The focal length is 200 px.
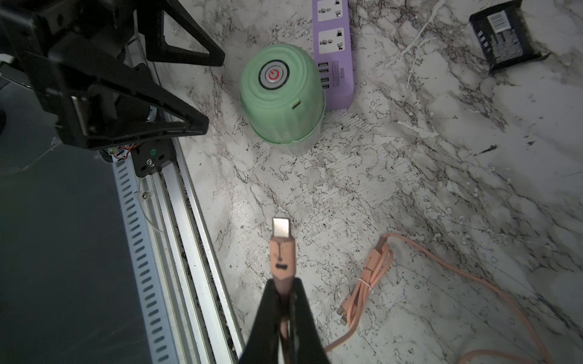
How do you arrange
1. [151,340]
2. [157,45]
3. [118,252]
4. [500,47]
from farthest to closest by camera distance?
1. [118,252]
2. [151,340]
3. [500,47]
4. [157,45]

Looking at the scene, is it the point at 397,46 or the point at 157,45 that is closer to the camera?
the point at 157,45

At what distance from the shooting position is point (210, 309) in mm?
271

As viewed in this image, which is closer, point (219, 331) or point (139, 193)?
point (219, 331)

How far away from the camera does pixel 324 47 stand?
0.281 m

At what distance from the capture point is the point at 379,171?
26.1cm

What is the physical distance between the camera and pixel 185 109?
0.149 meters

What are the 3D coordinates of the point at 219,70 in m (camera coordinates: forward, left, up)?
(0.354, 0.112, 0.172)

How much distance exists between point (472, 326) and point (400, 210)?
0.124 metres

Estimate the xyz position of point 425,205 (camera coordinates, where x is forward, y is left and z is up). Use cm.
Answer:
(24.2, -16.8, -3.2)

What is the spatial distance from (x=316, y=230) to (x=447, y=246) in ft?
0.478

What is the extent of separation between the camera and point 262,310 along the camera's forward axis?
0.240ft

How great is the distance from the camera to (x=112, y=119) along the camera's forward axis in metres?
0.143

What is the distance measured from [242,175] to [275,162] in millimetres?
53

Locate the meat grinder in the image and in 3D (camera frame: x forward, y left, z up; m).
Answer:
(281, 100), at (0.182, 0.002, 0.063)

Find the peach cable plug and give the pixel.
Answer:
(283, 252)

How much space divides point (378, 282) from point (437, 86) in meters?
0.246

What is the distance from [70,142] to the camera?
5.48 inches

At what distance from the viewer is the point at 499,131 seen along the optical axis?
241 mm
